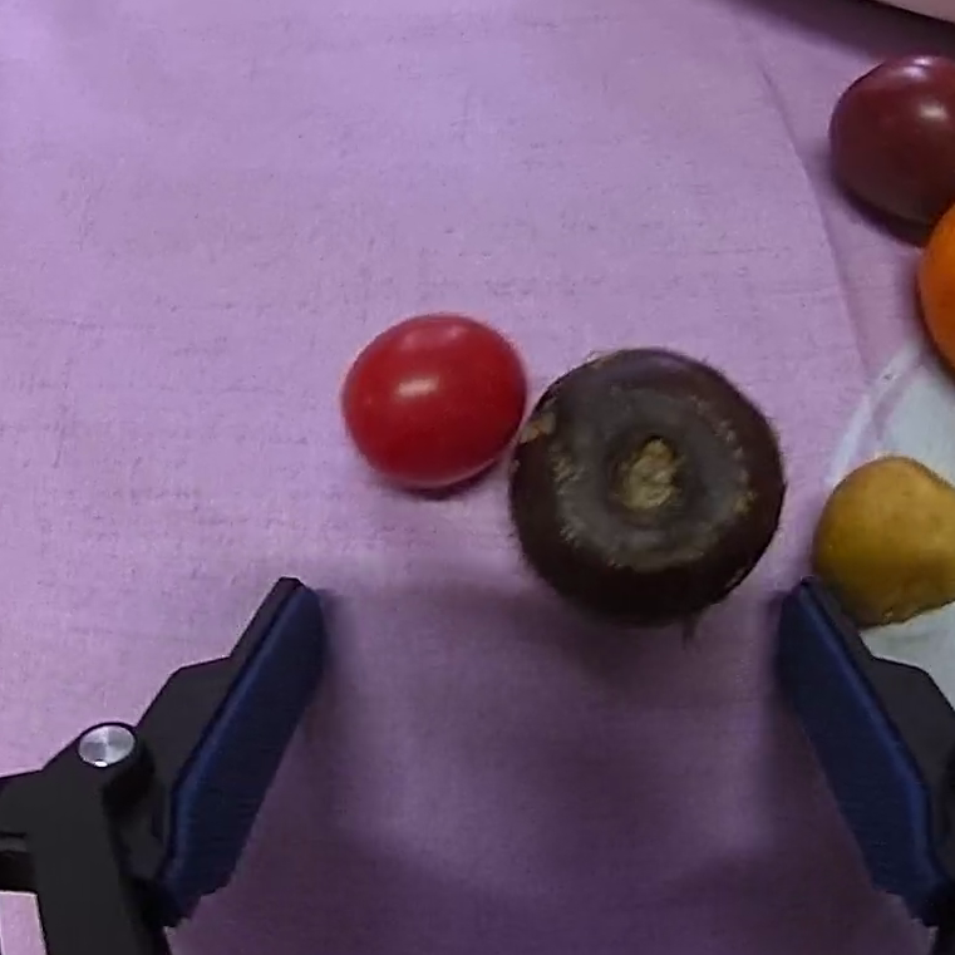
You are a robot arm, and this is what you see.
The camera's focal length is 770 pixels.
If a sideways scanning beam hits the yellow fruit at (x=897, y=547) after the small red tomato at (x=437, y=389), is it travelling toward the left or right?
right
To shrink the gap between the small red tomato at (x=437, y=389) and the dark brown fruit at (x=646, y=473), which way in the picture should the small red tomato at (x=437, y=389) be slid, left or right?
right
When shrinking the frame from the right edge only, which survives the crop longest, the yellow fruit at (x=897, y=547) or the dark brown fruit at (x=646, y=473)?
the dark brown fruit
